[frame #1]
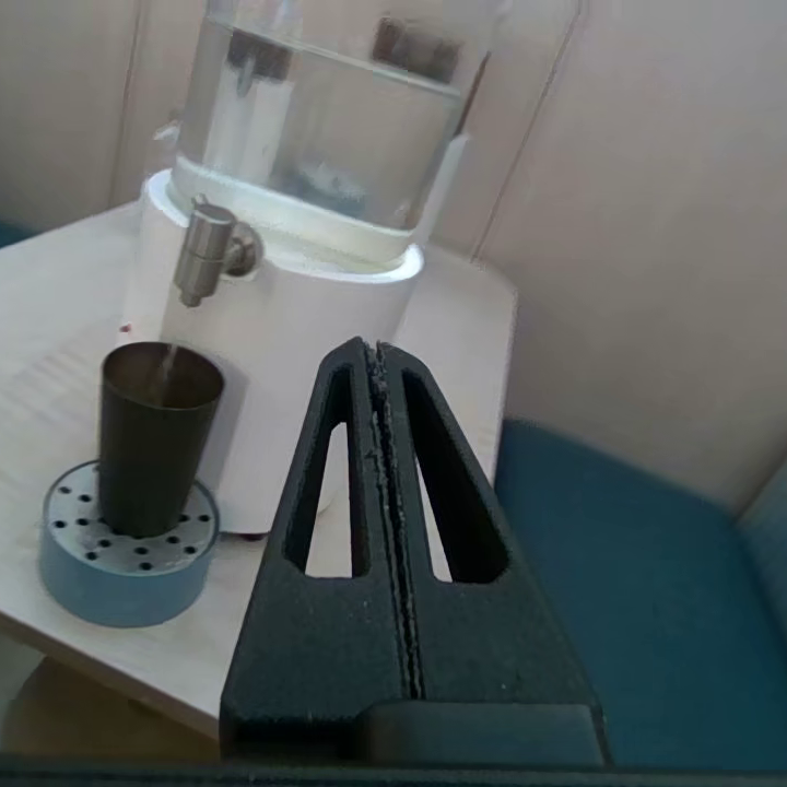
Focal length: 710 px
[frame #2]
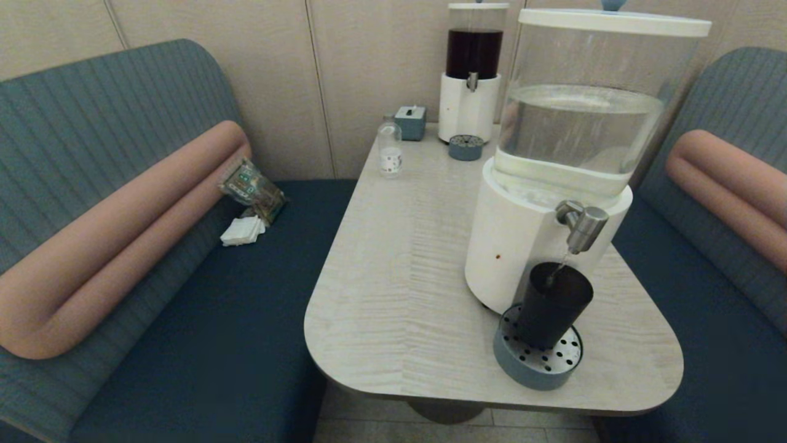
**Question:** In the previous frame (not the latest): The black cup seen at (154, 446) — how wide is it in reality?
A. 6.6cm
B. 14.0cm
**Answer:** A.

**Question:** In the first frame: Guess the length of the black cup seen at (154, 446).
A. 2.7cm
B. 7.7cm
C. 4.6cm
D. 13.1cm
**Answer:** D.

